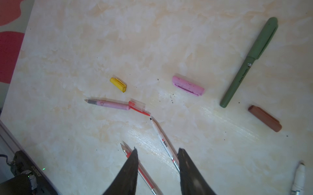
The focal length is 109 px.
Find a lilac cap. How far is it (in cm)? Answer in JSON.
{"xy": [188, 85], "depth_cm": 18.9}
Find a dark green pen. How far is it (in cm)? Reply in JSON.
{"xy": [248, 62], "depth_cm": 16.3}
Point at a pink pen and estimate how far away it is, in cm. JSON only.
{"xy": [108, 103], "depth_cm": 23.9}
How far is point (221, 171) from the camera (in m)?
0.181
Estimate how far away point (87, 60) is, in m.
0.272
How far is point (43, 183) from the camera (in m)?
0.304
